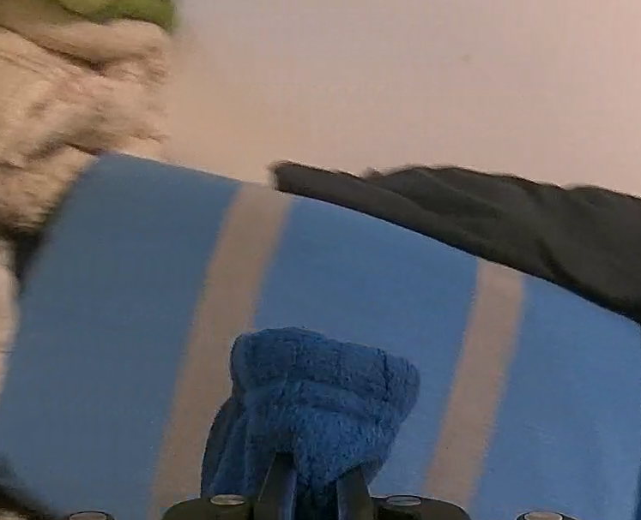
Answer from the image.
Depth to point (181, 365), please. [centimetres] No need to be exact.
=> 46 centimetres
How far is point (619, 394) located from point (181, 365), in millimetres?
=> 368 millimetres
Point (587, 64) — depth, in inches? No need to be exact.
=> 31 inches
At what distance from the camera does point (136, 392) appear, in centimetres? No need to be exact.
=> 46 centimetres
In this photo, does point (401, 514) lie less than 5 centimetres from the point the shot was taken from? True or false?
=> false
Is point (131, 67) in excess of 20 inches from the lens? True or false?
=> true
